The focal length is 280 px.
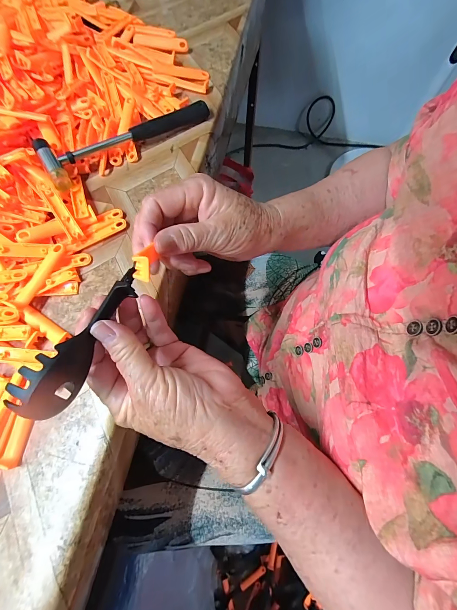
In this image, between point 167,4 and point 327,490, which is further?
point 167,4

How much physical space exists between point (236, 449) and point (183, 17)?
0.647 metres

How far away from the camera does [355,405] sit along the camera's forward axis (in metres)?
0.195

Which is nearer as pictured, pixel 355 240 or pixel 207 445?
pixel 207 445

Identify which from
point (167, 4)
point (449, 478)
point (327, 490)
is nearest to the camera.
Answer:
point (449, 478)

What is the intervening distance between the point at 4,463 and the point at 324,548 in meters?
0.246

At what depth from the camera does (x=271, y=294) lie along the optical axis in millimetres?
435

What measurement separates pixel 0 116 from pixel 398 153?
432 mm

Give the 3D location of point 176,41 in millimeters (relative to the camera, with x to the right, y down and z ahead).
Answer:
(-78, -393, 416)

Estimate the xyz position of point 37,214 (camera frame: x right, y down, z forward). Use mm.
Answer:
(-202, -95, 294)

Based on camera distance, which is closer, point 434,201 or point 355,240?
point 434,201

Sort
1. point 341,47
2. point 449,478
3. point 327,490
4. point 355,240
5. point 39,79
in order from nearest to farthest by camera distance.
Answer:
1. point 449,478
2. point 327,490
3. point 355,240
4. point 39,79
5. point 341,47

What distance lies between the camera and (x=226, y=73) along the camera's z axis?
0.403 meters

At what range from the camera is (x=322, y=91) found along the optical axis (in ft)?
4.352

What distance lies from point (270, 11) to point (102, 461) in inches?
52.92

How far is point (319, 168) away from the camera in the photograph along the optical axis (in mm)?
1449

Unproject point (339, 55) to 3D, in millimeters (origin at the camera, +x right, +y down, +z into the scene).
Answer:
(488, -1094, 1223)

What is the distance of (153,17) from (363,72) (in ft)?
4.348

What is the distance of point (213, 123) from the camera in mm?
366

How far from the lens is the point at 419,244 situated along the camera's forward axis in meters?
0.205

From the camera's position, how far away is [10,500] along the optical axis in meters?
0.220

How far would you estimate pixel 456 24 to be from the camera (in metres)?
1.288

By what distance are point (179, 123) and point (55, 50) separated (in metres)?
0.185
